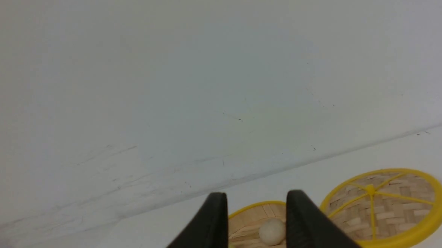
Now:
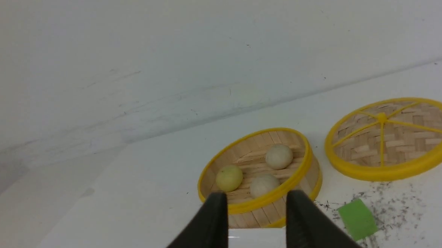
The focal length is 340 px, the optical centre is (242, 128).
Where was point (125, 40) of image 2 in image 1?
[122, 118]
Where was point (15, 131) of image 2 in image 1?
[6, 209]
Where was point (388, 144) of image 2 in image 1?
[378, 216]
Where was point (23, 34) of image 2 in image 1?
[23, 114]
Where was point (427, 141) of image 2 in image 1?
[415, 212]
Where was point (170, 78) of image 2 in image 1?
[164, 153]
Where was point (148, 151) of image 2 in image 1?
[140, 227]
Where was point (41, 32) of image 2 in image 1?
[40, 112]
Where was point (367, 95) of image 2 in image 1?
[355, 166]
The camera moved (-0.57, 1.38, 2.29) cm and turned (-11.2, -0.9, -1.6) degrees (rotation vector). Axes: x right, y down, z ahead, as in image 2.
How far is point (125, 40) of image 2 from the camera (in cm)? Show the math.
In image 1: (122, 118)
Lens distortion: small
With the camera's turn undone = (122, 118) rotated by (11.2, 0.9, 1.6) degrees = (126, 47)
Parallax in y = 47 − 40 = 7 px, too small to triangulate
Estimated depth ≈ 99.0 cm
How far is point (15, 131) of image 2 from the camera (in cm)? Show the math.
In image 1: (6, 209)
Lens distortion: small
With the camera's turn undone = (6, 209) rotated by (11.2, 0.9, 1.6) degrees = (18, 134)
Parallax in x = 18 − 15 = 3 px, too small to triangulate
Estimated depth ≈ 147.2 cm
